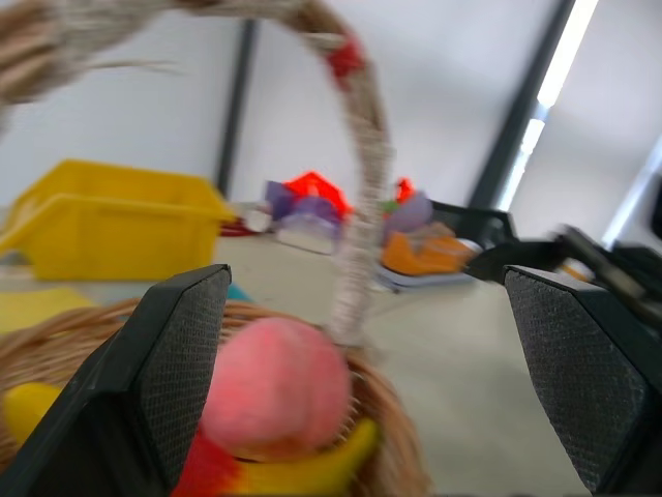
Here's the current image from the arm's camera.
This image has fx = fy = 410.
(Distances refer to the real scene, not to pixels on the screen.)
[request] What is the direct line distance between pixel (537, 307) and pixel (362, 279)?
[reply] 13.4 cm.
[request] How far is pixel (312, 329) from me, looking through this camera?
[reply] 21.2 cm.
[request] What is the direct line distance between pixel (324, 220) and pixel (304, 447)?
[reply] 49.2 cm.
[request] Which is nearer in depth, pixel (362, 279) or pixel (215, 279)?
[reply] Pixel (215, 279).
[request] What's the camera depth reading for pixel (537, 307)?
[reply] 8.7 cm.
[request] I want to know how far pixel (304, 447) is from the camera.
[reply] 18.1 cm.
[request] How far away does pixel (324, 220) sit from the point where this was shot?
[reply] 65.4 cm.
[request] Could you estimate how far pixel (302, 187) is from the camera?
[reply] 73.2 cm.
